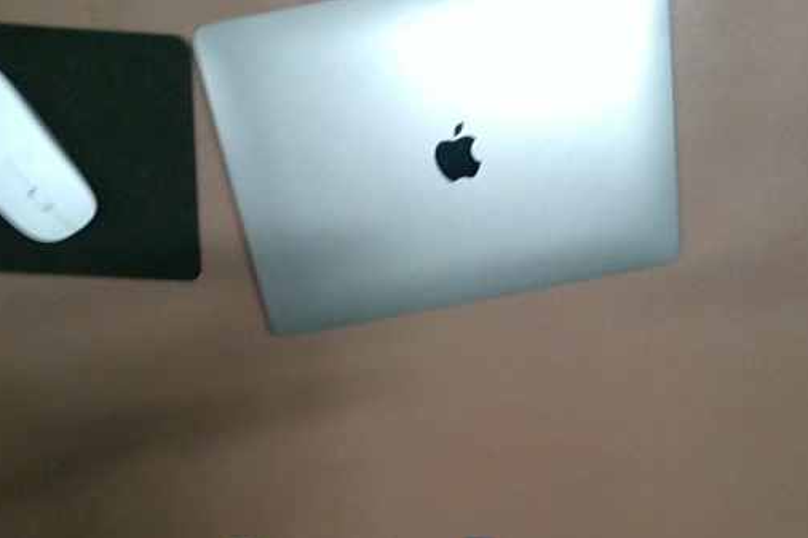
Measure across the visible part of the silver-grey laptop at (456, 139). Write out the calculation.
True size ≈ 30.3 cm
Edge pixels: (233, 183), (671, 98)
Size in the image = √((671 - 233)² + (183 - 98)²) = 446 px
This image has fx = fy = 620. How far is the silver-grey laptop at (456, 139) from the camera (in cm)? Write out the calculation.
Distance = focal length · true size / size in the image = 620 · 30.3 / 446 = 42.1 cm
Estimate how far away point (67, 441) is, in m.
0.480
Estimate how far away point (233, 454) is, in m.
0.490
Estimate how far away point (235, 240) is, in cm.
43.7
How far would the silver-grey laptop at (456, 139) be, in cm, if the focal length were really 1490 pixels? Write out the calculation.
Distance = focal length · true size / size in the image = 1490 · 30.3 / 446 = 101.2 cm
